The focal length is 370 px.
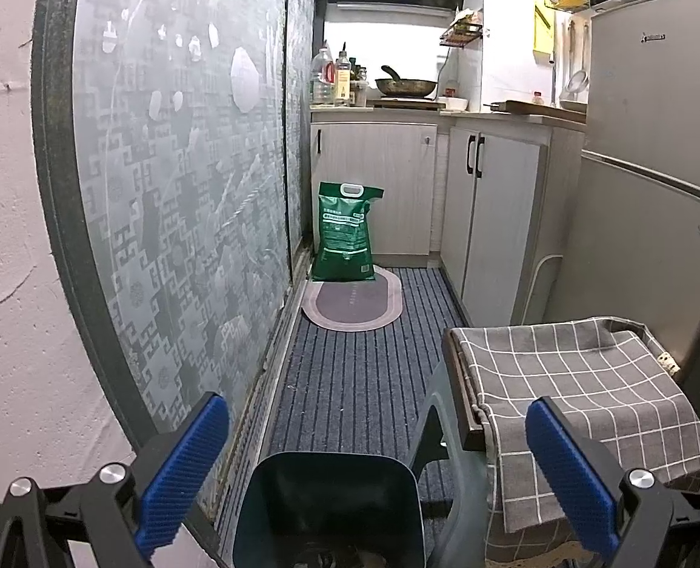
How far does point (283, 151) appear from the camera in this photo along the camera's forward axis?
108.3 centimetres

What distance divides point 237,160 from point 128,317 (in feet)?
1.431

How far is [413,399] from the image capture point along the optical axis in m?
0.965

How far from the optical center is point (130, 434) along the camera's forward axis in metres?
0.303

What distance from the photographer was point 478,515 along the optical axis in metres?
0.280

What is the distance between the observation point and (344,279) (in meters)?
1.611

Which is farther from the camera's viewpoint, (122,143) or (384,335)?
(384,335)

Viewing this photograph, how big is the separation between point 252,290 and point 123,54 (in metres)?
0.609

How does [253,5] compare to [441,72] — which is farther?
[441,72]

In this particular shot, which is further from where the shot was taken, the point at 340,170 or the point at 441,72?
the point at 441,72

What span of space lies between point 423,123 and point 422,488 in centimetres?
136.1

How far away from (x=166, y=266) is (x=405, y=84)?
1.539m

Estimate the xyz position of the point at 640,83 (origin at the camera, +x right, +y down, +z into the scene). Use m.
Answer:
(0.446, -0.321, 0.384)

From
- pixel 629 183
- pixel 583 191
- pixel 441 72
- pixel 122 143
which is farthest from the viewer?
pixel 441 72

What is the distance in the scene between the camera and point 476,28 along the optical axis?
4.250ft

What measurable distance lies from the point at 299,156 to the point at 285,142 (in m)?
0.421

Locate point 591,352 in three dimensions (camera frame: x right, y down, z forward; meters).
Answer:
(0.312, 0.089, 0.403)

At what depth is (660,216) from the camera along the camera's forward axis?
388mm

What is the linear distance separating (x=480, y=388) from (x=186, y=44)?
22.32 inches

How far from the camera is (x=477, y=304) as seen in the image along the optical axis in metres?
1.133

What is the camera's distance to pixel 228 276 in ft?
2.213

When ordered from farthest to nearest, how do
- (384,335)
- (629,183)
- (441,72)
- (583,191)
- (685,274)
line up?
1. (441,72)
2. (384,335)
3. (583,191)
4. (629,183)
5. (685,274)

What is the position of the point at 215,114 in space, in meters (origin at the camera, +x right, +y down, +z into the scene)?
(-0.227, -0.281, 0.545)
